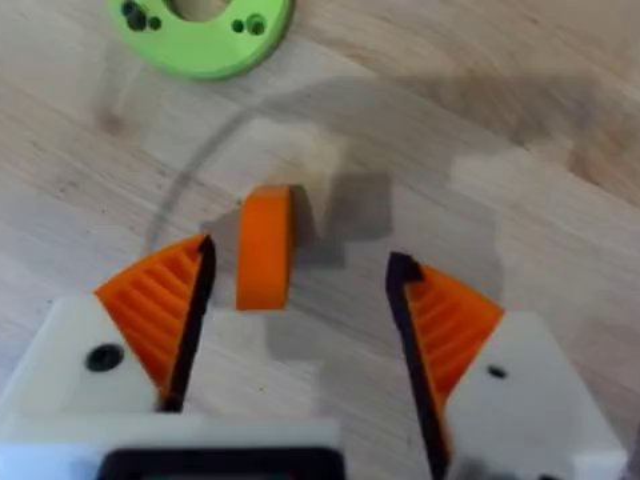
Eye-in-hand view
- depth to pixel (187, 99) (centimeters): 25
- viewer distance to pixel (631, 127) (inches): 10
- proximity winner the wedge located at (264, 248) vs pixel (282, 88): wedge located at (264, 248)
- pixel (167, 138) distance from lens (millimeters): 258
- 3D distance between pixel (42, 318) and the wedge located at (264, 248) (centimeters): 17
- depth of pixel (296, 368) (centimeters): 29
